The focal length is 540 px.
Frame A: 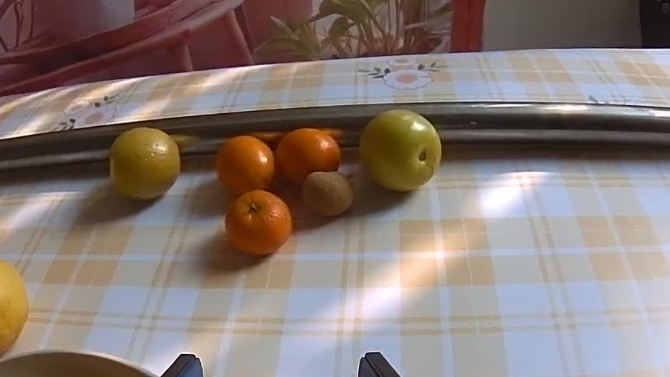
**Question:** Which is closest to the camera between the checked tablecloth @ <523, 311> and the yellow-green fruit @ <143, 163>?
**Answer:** Closer: the checked tablecloth

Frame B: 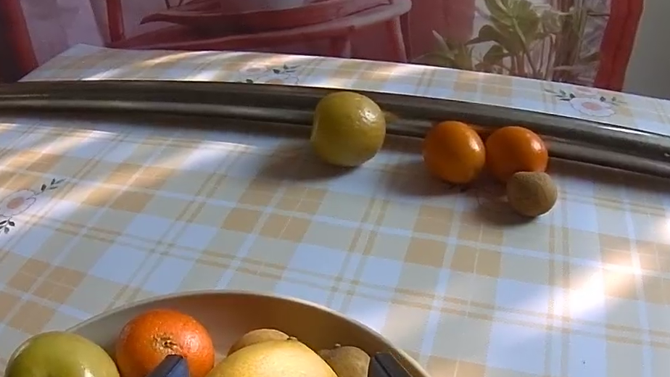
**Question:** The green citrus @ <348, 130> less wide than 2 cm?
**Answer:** No.

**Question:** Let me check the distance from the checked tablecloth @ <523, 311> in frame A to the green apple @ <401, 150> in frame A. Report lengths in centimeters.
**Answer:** That's roughly 11.2 cm.

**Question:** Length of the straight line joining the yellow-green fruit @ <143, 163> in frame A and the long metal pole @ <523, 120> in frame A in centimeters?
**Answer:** Around 24.2 cm.

